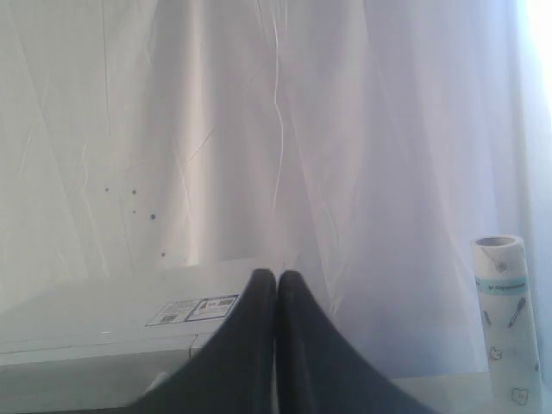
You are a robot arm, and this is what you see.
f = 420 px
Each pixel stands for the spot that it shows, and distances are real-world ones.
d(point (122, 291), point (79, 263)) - 28 cm
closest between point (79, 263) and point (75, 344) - point (75, 344)
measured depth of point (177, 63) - 76 cm
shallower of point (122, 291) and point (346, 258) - point (122, 291)
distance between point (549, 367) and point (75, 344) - 62 cm
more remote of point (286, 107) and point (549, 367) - point (286, 107)
